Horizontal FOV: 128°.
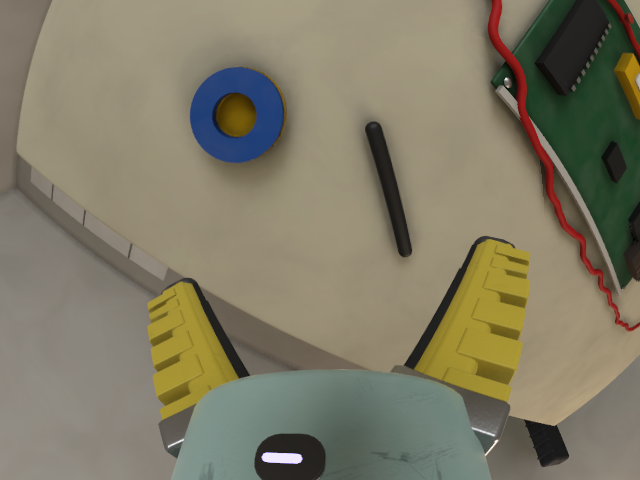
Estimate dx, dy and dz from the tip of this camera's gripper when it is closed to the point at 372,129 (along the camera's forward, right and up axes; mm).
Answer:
(156, 47, 132)

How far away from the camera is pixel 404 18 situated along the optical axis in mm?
226

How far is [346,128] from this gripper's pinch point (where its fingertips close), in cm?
22.3

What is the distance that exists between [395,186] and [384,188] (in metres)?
0.01

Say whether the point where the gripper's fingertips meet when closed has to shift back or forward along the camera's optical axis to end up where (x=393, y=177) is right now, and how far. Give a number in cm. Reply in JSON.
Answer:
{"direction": "forward", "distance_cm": 18.0}

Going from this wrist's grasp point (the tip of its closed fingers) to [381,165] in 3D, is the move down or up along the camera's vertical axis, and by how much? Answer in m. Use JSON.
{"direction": "up", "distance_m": 0.099}

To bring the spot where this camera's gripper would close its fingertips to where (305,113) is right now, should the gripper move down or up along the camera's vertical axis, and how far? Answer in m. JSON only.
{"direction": "up", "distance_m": 0.155}

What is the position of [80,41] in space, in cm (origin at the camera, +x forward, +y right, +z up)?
(22.3, -32.6, 27.0)

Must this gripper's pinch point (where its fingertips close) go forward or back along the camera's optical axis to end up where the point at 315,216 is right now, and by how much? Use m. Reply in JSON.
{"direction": "forward", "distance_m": 0.224}

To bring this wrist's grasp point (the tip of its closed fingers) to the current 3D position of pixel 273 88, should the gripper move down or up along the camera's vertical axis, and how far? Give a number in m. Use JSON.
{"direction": "up", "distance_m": 0.166}

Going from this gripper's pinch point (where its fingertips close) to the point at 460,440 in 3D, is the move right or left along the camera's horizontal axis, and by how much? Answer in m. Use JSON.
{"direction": "right", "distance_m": 0.017}

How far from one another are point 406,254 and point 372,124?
0.16 metres

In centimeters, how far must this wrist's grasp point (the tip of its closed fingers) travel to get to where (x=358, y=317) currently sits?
31.8

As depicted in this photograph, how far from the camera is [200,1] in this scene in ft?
0.72

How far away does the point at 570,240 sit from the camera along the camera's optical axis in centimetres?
33.7

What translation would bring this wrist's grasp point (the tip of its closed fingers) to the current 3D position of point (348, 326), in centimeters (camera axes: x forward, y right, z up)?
(30.9, 3.8, -11.2)

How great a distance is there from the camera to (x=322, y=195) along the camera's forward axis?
327 millimetres

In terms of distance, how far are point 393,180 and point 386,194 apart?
0.02 metres

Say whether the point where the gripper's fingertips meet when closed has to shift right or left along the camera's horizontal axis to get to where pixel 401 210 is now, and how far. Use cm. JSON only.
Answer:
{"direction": "right", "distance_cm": 8.6}

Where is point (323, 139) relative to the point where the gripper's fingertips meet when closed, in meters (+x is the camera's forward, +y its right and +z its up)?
(0.180, -0.002, 0.129)
